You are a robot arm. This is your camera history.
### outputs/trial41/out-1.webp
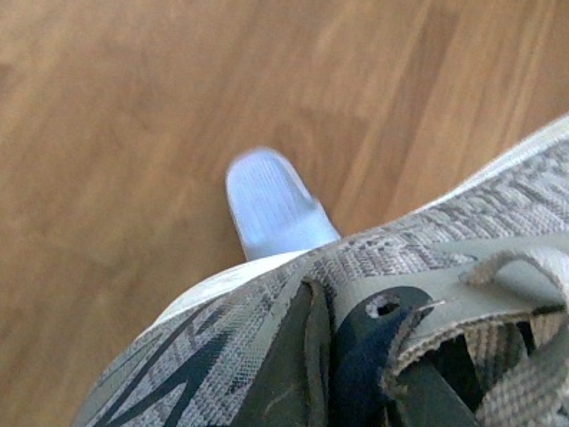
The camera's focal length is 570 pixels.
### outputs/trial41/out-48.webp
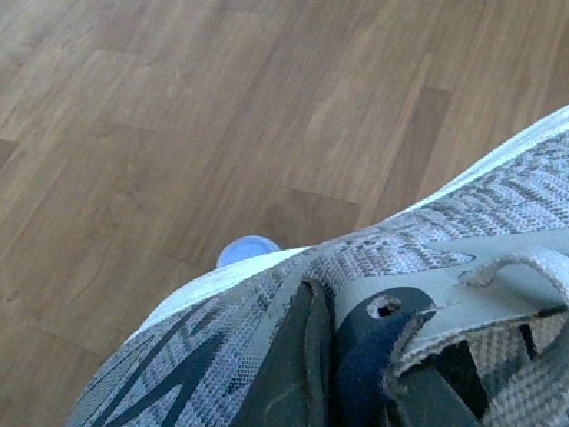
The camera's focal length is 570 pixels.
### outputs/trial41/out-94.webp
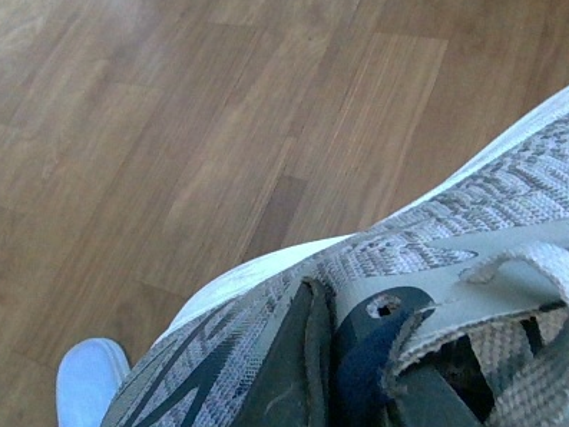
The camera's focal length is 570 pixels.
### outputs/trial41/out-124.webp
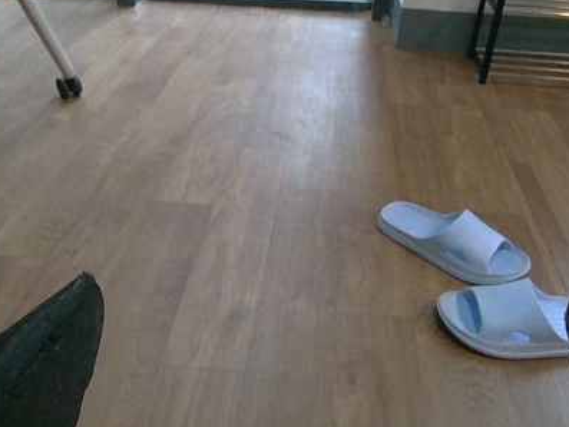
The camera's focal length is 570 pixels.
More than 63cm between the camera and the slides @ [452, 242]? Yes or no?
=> Yes
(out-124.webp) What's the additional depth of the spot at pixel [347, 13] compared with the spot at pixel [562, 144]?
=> 63.0cm
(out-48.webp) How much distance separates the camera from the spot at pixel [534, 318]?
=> 7.5cm
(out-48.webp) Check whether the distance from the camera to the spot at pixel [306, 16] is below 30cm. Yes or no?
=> No
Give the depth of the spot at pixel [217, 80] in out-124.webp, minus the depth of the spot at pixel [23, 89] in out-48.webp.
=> 40.9cm
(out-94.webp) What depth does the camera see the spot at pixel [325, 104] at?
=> 72.3cm
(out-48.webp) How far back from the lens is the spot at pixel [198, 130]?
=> 77.1cm
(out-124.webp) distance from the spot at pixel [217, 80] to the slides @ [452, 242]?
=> 74.5cm
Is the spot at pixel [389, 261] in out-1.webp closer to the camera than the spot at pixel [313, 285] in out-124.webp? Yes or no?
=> Yes
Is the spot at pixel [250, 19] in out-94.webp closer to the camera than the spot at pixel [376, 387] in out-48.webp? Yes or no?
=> No
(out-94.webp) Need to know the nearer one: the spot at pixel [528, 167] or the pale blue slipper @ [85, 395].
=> The spot at pixel [528, 167]
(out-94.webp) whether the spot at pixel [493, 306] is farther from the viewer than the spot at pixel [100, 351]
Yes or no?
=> No
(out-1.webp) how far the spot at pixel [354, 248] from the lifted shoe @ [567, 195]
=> 4.6cm
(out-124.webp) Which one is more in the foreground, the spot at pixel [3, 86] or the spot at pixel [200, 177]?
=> The spot at pixel [200, 177]
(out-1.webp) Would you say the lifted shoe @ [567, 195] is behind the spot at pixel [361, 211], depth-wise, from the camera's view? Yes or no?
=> No
